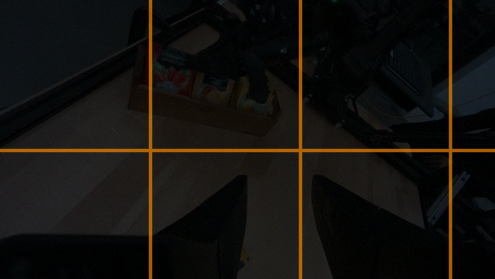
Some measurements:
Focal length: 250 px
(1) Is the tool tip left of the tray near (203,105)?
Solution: no
